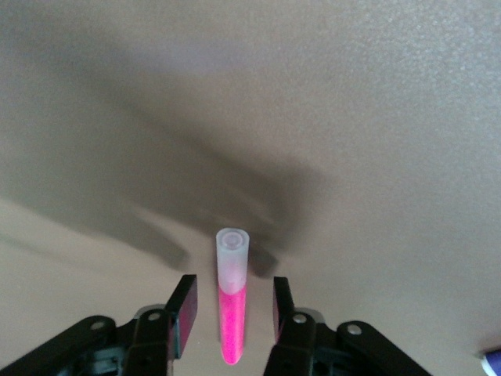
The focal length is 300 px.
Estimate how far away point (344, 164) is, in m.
0.116
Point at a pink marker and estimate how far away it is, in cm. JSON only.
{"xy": [232, 240], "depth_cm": 14.4}
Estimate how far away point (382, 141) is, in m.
0.108
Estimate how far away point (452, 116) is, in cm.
10.0
